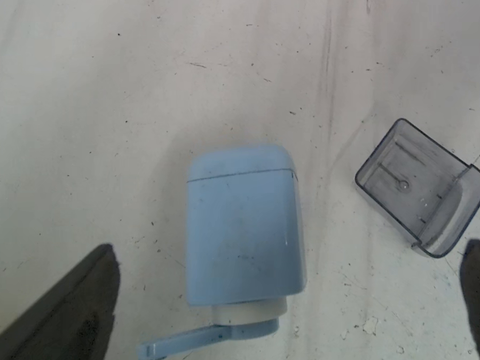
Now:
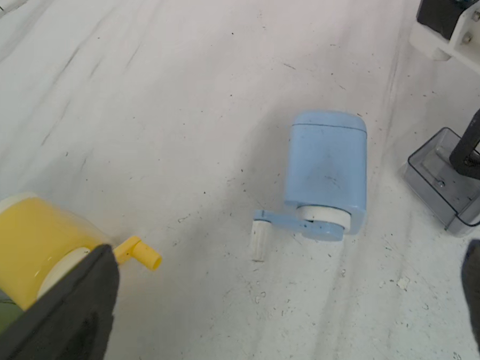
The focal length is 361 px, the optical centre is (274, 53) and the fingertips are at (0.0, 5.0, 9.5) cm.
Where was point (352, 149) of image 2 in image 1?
[273, 204]
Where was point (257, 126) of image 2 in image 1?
[164, 157]
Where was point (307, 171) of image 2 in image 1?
[213, 254]
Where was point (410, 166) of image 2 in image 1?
[361, 177]
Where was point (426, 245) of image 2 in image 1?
[392, 268]
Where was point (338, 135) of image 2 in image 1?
[251, 186]
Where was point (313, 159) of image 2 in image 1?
[219, 233]
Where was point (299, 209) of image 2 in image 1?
[210, 310]
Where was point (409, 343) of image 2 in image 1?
out of view
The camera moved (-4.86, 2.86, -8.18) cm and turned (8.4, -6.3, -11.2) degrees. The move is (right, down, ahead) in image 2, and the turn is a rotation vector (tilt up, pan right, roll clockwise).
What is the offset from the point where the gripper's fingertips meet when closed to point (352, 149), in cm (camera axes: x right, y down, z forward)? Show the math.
In image 1: (273, 204)
Lens distortion: small
Corrected for the turn = (273, 204) rotated by (-8.4, 6.3, 11.2) degrees = (277, 271)
Parallax in y = 271 − 149 = 122 px
Pixels from centre = 271 − 53 = 218 px
Depth = (focal length × move down − pixels from centre × move ahead) / parallax = (361 × 2.86 − 218 × (-8.18)) / 122 = (1032.46 − (-1783.24)) / 122 = 2815.7 / 122 = 23.1 cm
Right of the camera ≈ 4.9 cm
Down from the camera ≈ 5.7 cm
Offset = (right, down, depth) − fingertips = (4.9, 5.7, 23.1) − (0.0, 5.0, 9.5) = (4.9, 0.7, 13.6) cm
If I closed now, would that point be between the fingertips? no
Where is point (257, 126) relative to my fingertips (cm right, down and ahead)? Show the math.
In image 1: (164, 157)
Lens distortion: small
Corrected for the turn = (164, 157) rotated by (-8.4, 6.3, 11.2) degrees = (178, 192)
Parallax in x = 178 − 257 = -79 px
Pixels from centre = 178 − 274 = -96 px
Depth = (focal length × move right − pixels from centre × move ahead) / parallax = (361 × (-4.86) − (-96) × (-8.18)) / (-79) = (-1754.46 − 785.28) / (-79) = -2539.74 / (-79) = 32.1 cm
Right of the camera ≈ -1.6 cm
Down from the camera ≈ 6.1 cm
Offset = (right, down, depth) − fingertips = (-1.6, 6.1, 32.1) − (0.0, 5.0, 9.5) = (-1.6, 1.1, 22.6) cm
If I closed now, would that point be between the fingertips? no
